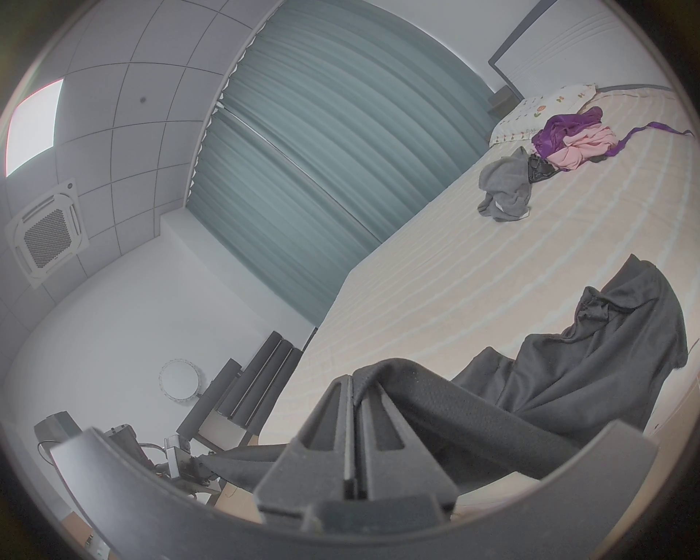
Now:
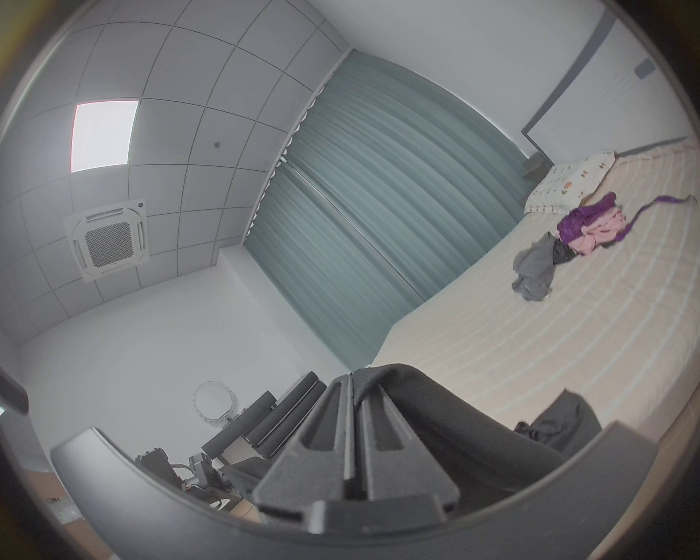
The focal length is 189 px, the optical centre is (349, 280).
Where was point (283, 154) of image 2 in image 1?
[220, 99]
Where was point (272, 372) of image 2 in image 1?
[235, 340]
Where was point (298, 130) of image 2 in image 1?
[235, 71]
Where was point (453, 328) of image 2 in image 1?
[409, 264]
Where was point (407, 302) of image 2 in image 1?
[363, 246]
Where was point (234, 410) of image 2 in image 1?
[202, 385]
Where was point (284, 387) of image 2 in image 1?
[249, 352]
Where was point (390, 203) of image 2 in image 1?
[339, 138]
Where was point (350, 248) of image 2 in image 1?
[298, 193]
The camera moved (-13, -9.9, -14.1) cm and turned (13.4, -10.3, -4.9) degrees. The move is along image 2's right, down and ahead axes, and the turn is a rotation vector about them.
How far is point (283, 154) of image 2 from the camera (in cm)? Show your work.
In image 1: (220, 99)
Lens distortion: too large to triangulate
Depth ≈ 216.7 cm
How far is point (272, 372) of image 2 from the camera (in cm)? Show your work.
In image 1: (235, 340)
Lens distortion: too large to triangulate
Depth ≈ 239.0 cm
